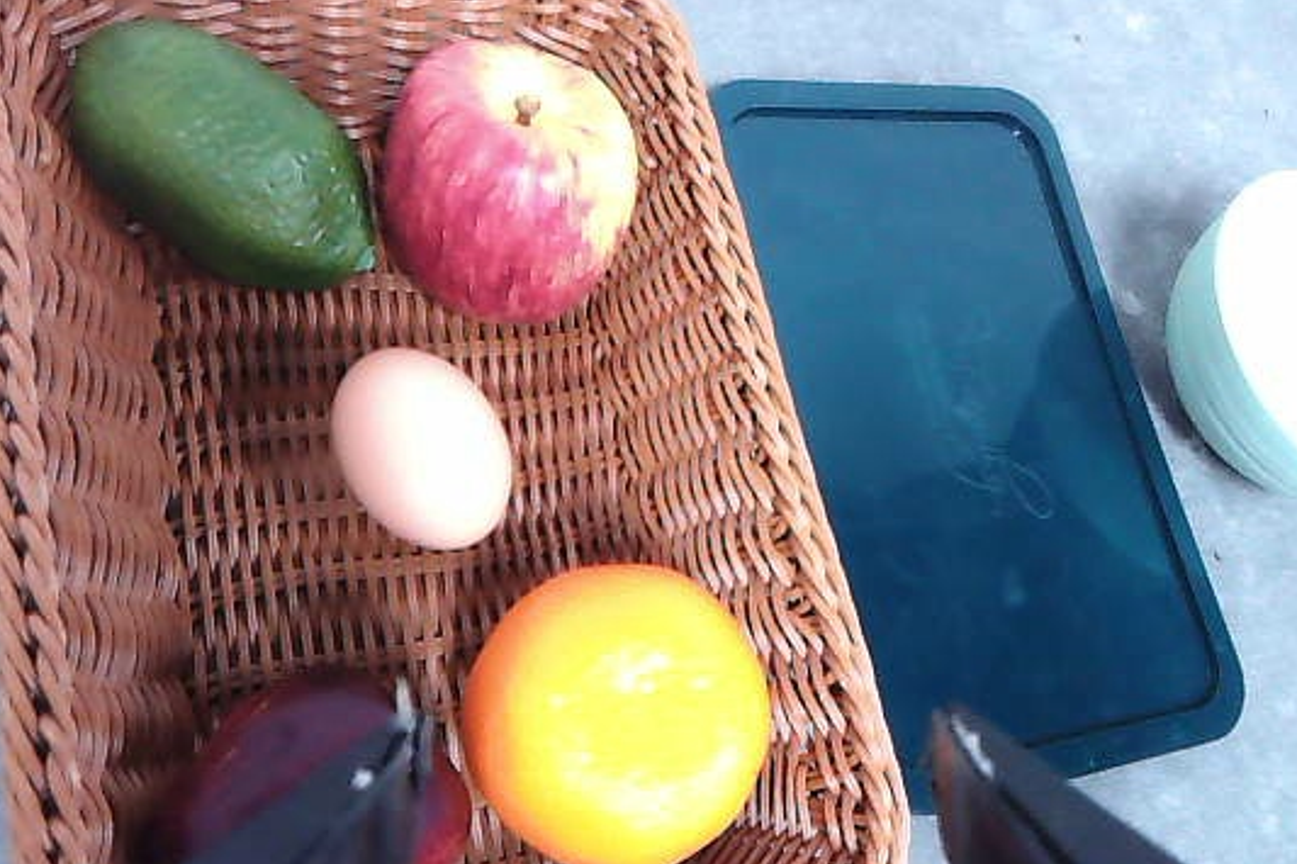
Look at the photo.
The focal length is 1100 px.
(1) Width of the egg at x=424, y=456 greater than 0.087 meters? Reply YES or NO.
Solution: NO
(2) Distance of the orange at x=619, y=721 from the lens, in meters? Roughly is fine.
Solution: 0.26 meters
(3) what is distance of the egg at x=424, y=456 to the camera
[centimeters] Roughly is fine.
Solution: 28 centimeters
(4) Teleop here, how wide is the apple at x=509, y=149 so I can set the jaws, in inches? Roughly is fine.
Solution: 3 inches
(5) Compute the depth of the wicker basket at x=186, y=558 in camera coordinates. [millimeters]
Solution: 298 millimeters
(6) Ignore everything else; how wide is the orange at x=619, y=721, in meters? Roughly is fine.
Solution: 0.07 meters
